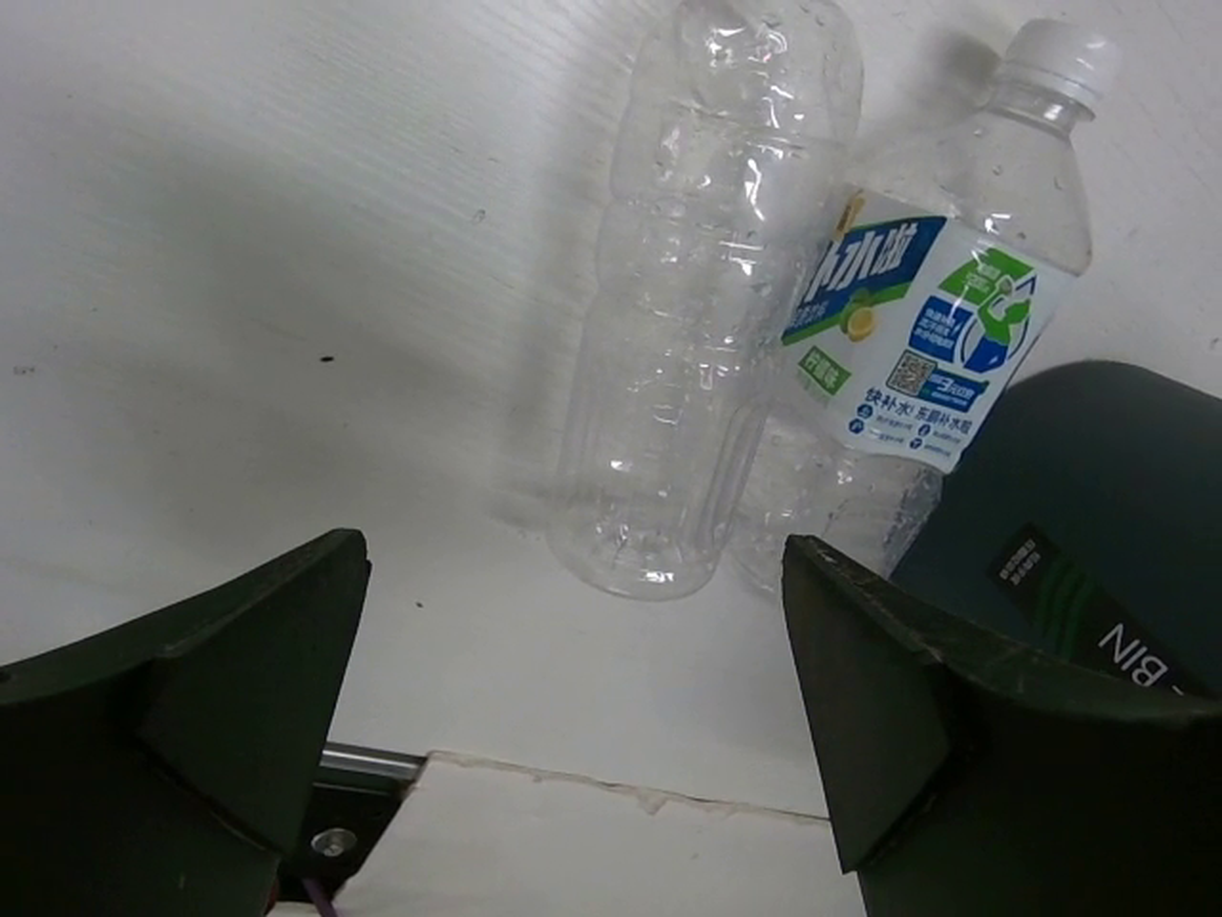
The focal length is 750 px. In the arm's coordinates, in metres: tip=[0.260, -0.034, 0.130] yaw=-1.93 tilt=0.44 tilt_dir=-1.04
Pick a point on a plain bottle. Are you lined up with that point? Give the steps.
Plain bottle: pixel (707, 308)
Going straight down, the gripper lands at: (479, 332)
Error right in the image ~ 0.055 m
Error up in the image ~ 0.022 m
Image right, in the arm's axes = (cos(yaw), sin(yaw)) = (cos(-1.93), sin(-1.93)) = (-0.352, -0.936)
Image up, in the arm's axes = (-sin(yaw), cos(yaw)) = (0.936, -0.352)
Move = error right * image right + error up * image up = 0.055 * (-0.352, -0.936) + 0.022 * (0.936, -0.352) = (0.001, -0.059) m
New position = tip + move = (0.260, -0.034) + (0.001, -0.059) = (0.261, -0.093) m
Length of the move = sqrt(0.001**2 + (-0.059)**2) = 0.059 m
Lined up (within 0.02 m)? 0.059 >= 0.02, so no
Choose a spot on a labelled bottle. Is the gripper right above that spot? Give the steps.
Labelled bottle: pixel (936, 308)
Going straight down, the gripper lands at: (479, 332)
Error right in the image ~ 0.125 m
Error up in the image ~ 0.018 m
Image right, in the arm's axes = (cos(yaw), sin(yaw)) = (cos(-1.93), sin(-1.93)) = (-0.352, -0.936)
Image up, in the arm's axes = (-sin(yaw), cos(yaw)) = (0.936, -0.352)
Move = error right * image right + error up * image up = 0.125 * (-0.352, -0.936) + 0.018 * (0.936, -0.352) = (-0.027, -0.123) m
New position = tip + move = (0.260, -0.034) + (-0.027, -0.123) = (0.233, -0.157) m
Length of the move = sqrt((-0.027)**2 + (-0.123)**2) = 0.126 m
Lined up (within 0.02 m)? 0.126 >= 0.02, so no
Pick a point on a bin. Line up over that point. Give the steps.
Bin: pixel (1108, 518)
Going straight down, the gripper lands at: (479, 332)
Error right in the image ~ 0.199 m
Error up in the image ~ -0.059 m
Image right, in the arm's axes = (cos(yaw), sin(yaw)) = (cos(-1.93), sin(-1.93)) = (-0.352, -0.936)
Image up, in the arm's axes = (-sin(yaw), cos(yaw)) = (0.936, -0.352)
Move = error right * image right + error up * image up = 0.199 * (-0.352, -0.936) + (-0.059) * (0.936, -0.352) = (-0.125, -0.165) m
New position = tip + move = (0.260, -0.034) + (-0.125, -0.165) = (0.135, -0.199) m
Length of the move = sqrt((-0.125)**2 + (-0.165)**2) = 0.207 m
Lined up already (within 0.02 m)? 0.207 >= 0.02, so no
